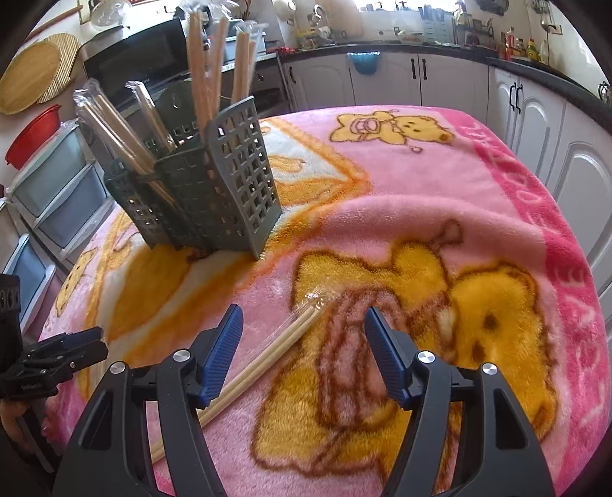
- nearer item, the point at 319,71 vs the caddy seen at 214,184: The caddy seen at 214,184.
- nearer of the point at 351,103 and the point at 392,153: The point at 392,153.
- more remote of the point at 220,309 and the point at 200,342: The point at 220,309.
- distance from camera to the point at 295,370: 133 mm.
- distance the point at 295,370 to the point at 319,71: 1557 mm.
